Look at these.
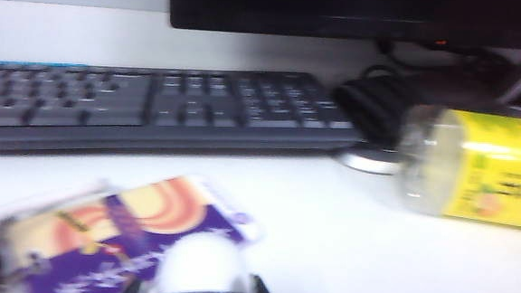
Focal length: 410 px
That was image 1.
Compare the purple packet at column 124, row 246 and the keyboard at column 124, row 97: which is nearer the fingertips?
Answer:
the purple packet
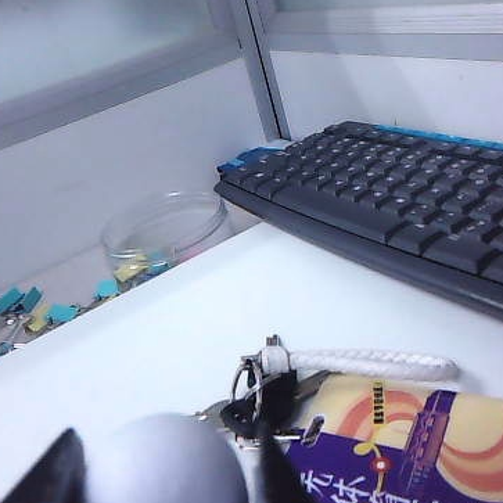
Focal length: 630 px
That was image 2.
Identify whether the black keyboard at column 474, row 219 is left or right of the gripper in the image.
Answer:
right
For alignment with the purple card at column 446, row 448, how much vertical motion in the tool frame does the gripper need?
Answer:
down 4.7 inches
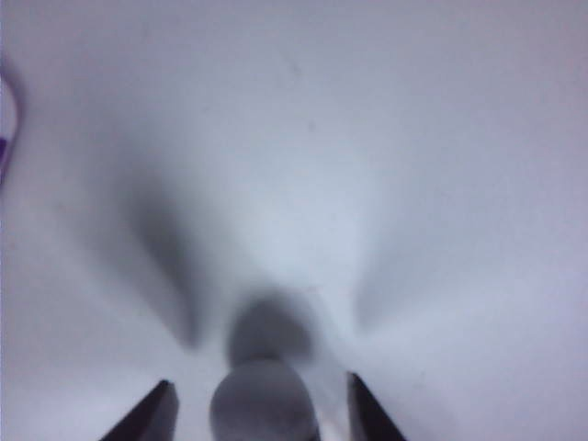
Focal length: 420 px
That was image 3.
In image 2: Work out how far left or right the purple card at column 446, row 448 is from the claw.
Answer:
right 3.3 inches
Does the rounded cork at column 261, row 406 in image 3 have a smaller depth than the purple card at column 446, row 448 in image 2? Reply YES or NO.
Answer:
YES
